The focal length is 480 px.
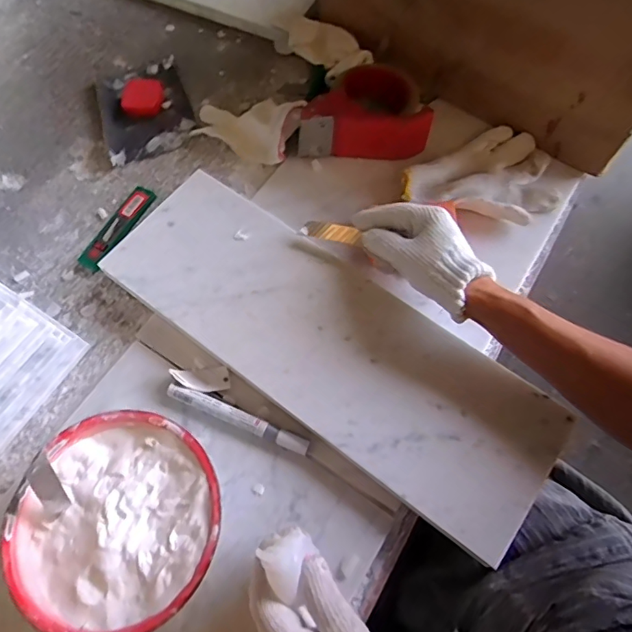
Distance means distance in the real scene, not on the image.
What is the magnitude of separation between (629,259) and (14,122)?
144.0 centimetres

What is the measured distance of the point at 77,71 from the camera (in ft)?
2.17

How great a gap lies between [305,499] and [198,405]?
0.427 feet

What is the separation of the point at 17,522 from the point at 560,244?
1390mm

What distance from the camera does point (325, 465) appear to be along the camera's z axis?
0.44m

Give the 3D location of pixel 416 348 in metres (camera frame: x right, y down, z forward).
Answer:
(0.093, 0.030, 0.446)

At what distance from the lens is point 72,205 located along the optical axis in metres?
0.57

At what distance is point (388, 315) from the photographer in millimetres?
463

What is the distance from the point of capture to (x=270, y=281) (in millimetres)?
480

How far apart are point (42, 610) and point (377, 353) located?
1.097 ft

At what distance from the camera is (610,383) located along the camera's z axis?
37.9cm

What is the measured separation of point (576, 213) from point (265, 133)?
1.14 metres

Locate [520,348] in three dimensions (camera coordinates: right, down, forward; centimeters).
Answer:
(17.3, 2.8, 40.9)

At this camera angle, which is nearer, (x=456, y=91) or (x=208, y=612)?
(x=208, y=612)

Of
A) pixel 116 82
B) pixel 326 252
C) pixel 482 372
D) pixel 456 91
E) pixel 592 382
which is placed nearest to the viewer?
pixel 592 382

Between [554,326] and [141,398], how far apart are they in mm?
376

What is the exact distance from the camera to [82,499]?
1.308 ft

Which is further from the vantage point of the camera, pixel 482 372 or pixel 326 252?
pixel 326 252

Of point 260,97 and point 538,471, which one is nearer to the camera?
point 538,471

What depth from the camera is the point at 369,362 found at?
1.462ft

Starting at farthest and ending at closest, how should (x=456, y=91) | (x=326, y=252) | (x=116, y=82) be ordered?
(x=116, y=82) > (x=456, y=91) > (x=326, y=252)

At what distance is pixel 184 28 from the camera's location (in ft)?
2.26

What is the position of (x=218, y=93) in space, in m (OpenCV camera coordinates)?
(-0.129, -0.295, 0.641)
